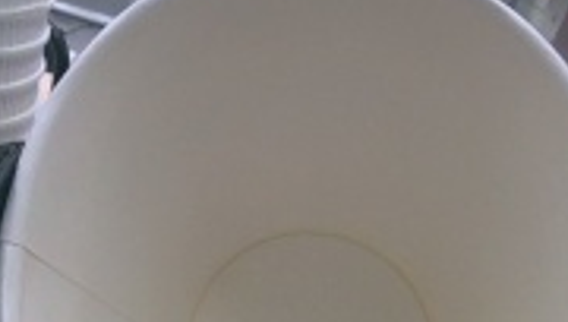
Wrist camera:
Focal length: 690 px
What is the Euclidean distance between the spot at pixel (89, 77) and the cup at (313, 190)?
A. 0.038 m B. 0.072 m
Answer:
A
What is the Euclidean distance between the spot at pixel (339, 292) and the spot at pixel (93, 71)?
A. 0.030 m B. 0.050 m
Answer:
B
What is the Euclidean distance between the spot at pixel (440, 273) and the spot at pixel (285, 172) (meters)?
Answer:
0.027 m
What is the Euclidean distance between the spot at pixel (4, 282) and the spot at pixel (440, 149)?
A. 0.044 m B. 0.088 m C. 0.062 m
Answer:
C
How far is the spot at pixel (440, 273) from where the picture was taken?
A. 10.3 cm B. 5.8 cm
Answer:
A
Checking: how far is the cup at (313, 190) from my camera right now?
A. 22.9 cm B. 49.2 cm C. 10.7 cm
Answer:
C
